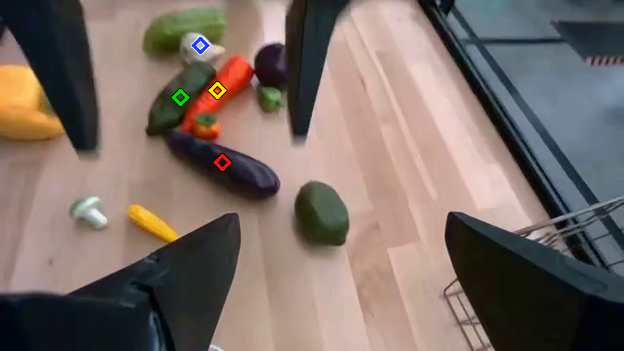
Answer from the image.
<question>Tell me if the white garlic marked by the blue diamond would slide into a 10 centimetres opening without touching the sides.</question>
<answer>Yes</answer>
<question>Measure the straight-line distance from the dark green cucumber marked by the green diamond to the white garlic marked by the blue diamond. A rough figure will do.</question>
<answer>9 centimetres</answer>
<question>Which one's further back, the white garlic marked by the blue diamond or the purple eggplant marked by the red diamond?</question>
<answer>The white garlic</answer>
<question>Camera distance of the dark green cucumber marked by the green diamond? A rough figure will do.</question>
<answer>41 centimetres</answer>
